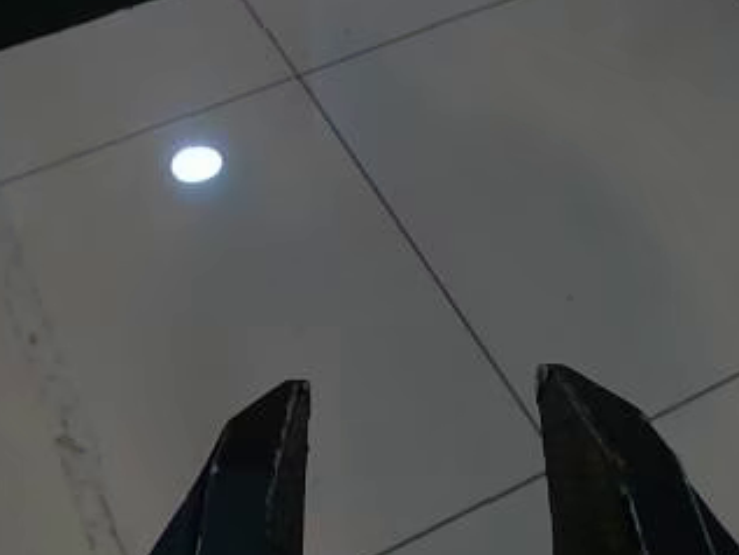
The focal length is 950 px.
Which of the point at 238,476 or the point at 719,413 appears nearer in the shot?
the point at 238,476

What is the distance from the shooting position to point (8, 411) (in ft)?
2.932

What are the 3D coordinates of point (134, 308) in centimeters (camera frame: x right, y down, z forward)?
(-23.5, 3.2, 95.3)

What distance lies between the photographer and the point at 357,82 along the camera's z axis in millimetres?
1125

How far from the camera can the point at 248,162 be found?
41.67 inches

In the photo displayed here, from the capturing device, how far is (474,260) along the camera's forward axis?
3.227ft

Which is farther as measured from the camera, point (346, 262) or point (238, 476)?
point (346, 262)

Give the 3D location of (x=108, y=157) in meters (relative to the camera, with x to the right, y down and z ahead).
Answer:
(-0.291, -0.133, 1.066)

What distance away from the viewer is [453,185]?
1.039 meters

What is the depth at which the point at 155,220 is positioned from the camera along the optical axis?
1.016m

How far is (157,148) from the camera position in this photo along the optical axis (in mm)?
1072

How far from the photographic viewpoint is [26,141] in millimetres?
1082

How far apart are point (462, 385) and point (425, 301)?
0.322 feet

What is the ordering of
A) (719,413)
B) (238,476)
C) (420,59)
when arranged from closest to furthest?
1. (238,476)
2. (719,413)
3. (420,59)

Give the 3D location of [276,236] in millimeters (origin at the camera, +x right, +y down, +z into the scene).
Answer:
(-97, -42, 1002)

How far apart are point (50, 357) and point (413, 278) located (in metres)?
0.365

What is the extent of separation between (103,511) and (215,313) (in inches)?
8.63

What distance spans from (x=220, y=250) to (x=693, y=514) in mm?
931

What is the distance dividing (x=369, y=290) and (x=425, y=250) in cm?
7.5

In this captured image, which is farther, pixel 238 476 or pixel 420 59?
pixel 420 59

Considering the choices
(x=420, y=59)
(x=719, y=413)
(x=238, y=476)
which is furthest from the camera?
(x=420, y=59)

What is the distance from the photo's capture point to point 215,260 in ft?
3.232

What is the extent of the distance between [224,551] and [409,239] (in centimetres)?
92.4
